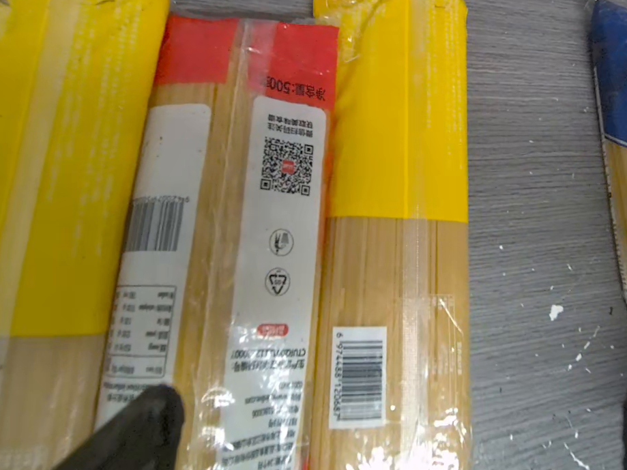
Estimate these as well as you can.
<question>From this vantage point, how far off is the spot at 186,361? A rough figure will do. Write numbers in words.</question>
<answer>nineteen centimetres</answer>
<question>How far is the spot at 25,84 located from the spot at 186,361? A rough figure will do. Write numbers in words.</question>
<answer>twelve centimetres</answer>
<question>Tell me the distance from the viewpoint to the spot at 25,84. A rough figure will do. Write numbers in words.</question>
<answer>nineteen centimetres</answer>
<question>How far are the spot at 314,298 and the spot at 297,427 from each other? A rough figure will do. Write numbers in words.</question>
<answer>five centimetres</answer>
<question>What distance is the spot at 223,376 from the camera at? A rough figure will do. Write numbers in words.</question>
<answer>nineteen centimetres</answer>
